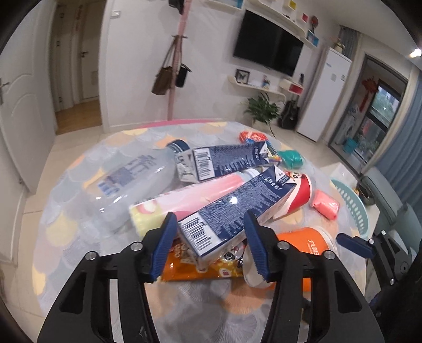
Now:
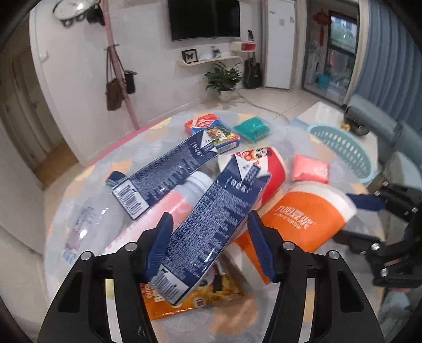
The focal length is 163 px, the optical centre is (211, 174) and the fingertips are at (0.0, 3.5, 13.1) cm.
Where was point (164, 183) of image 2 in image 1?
[229, 165]
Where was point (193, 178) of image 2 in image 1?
[250, 171]
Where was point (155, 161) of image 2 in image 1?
[226, 146]
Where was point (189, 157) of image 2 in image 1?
[250, 156]
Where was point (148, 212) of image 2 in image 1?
[212, 180]
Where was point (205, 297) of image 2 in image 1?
[230, 269]
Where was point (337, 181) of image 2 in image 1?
[342, 222]
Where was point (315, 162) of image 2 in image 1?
[331, 199]
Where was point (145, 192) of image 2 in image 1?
[216, 164]
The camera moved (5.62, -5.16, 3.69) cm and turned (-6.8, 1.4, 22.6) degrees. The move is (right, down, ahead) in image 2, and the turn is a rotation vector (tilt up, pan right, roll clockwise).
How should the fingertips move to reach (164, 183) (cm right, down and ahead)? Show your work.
In image 1: (229, 165)
Lens distortion: small
Without the rotation = (229, 165) rotated by (6.8, -1.4, -22.6) degrees = (217, 140)
Disparity in x = 217 − 164 = 53 px
Pixels from centre = 217 − 211 = 6 px
Depth = (focal length × move right − pixels from centre × move ahead) / disparity = (163 × 5.62 − 6 × 3.69) / 53 = (916.06 − 22.14) / 53 = 893.92 / 53 = 16.9 cm
Right of the camera = (x − centre x) × depth / focal length = (164 − 211) × 16.9 / 163 = -4.9 cm
Down from the camera = (y − centre y) × depth / focal length = (183 − 174) × 16.9 / 163 = 0.9 cm
Offset = (right, down, depth) − fingertips = (-4.9, 0.9, 16.9) − (0.0, 3.5, 13.1) = (-4.9, -2.6, 3.8) cm
Between the fingers? no
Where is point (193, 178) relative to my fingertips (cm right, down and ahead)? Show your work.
In image 1: (250, 171)
Lens distortion: small
Without the rotation = (250, 171) rotated by (6.8, -1.4, -22.6) degrees = (238, 138)
Disparity in x = 238 − 193 = 45 px
Pixels from centre = 238 − 211 = 27 px
Depth = (focal length × move right − pixels from centre × move ahead) / disparity = (163 × 5.62 − 27 × 3.69) / 45 = (916.06 − 99.63) / 45 = 816.43 / 45 = 18.1 cm
Right of the camera = (x − centre x) × depth / focal length = (193 − 211) × 18.1 / 163 = -2.0 cm
Down from the camera = (y − centre y) × depth / focal length = (178 − 174) × 18.1 / 163 = 0.4 cm
Offset = (right, down, depth) − fingertips = (-2.0, 0.4, 18.1) − (0.0, 3.5, 13.1) = (-2.0, -3.1, 5.0) cm
Between the fingers? no
